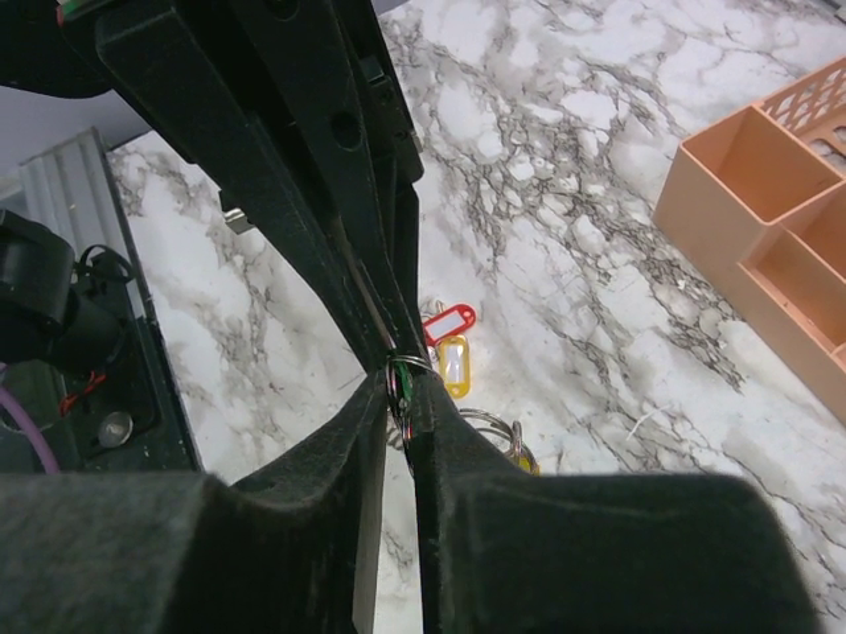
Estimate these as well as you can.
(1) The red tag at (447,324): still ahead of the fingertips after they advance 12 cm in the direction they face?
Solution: Yes
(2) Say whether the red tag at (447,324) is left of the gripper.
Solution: No
